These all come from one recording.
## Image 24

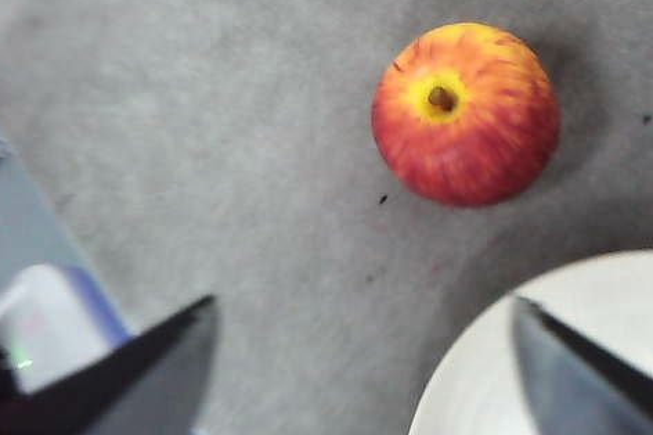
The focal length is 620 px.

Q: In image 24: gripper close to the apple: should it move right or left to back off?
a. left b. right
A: a
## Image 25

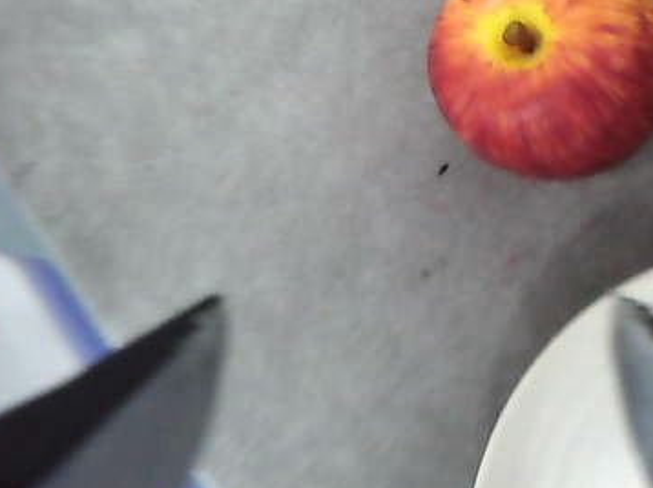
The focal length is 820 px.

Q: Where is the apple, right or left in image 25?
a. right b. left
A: a
